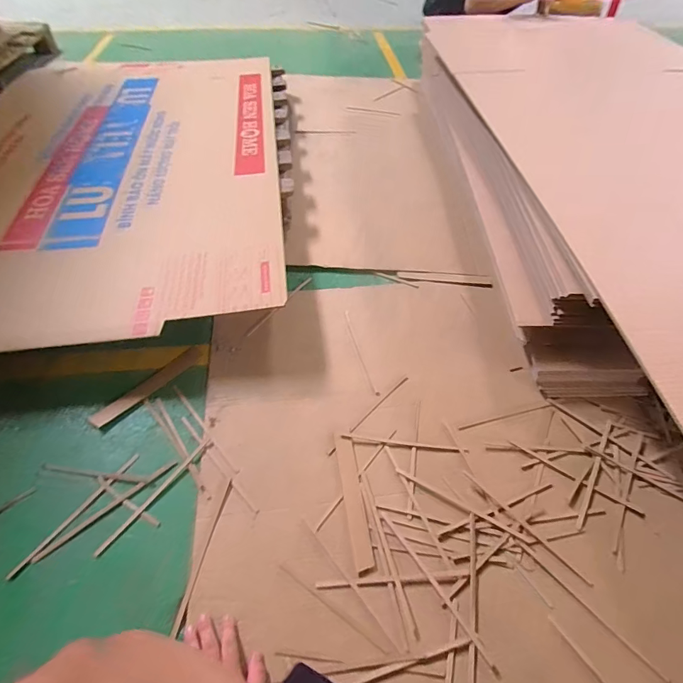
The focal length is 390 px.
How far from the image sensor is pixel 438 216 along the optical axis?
1.195m

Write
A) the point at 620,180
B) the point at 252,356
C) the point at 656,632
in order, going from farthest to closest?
1. the point at 620,180
2. the point at 252,356
3. the point at 656,632

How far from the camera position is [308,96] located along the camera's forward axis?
1.844 metres

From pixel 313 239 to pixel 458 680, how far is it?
0.989 metres

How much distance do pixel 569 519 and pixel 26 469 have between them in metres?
0.944

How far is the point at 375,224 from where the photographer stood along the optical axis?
47.14 inches

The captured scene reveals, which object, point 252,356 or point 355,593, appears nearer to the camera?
point 355,593

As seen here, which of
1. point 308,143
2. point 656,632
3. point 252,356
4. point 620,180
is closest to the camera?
point 656,632

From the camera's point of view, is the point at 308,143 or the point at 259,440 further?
the point at 308,143

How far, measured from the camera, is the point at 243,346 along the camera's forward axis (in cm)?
88.1

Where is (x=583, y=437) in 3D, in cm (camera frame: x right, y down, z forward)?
(45.8, 18.2, 74.5)

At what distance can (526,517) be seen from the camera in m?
0.659

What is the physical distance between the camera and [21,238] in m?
0.921

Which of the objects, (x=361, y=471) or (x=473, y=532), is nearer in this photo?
(x=473, y=532)

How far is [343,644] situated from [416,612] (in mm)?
114

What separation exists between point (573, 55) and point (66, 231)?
6.180ft

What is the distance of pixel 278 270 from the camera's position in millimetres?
836

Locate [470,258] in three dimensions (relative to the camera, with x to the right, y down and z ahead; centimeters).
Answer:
(35.3, -22.7, 108.0)

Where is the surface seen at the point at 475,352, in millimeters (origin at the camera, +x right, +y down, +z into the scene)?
(298, 24, 874)

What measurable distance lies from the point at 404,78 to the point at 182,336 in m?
1.912

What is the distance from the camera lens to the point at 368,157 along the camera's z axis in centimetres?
144.7

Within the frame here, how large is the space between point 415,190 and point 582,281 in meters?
0.720

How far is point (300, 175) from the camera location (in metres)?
1.341
